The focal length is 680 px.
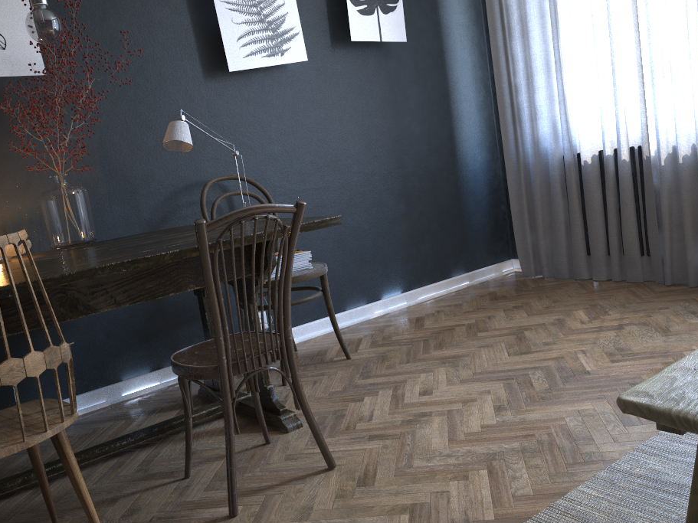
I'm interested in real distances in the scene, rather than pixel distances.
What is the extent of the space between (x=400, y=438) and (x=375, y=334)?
4.44ft

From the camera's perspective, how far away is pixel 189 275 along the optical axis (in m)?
2.17

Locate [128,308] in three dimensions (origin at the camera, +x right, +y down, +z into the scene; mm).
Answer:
(-1001, 215, 3066)

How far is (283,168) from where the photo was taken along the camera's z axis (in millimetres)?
3543

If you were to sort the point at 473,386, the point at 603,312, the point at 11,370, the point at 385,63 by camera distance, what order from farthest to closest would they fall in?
the point at 385,63, the point at 603,312, the point at 473,386, the point at 11,370

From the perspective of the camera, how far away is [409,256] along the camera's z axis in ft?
13.4

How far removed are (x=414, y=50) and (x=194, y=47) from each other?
142 cm

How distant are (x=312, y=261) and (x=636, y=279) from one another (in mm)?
1781

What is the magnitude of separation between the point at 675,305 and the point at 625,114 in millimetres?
1073

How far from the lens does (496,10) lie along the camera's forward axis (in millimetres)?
4125

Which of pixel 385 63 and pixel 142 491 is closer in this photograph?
pixel 142 491

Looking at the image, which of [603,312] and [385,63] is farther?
[385,63]

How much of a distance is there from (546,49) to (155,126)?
225 centimetres

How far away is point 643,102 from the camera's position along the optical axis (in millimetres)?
3503

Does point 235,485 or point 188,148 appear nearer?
point 235,485

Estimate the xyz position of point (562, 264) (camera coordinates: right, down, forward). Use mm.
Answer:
(1282, 19, 4110)

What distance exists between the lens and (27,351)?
9.23 ft

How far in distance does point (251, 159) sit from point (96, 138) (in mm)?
768

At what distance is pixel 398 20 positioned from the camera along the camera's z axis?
12.6ft

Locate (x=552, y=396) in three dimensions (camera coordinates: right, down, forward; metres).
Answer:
(0.70, 0.46, 2.33)

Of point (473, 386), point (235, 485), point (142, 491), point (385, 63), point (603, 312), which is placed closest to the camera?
point (235, 485)

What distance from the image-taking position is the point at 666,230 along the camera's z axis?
11.5ft

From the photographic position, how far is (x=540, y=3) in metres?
3.88
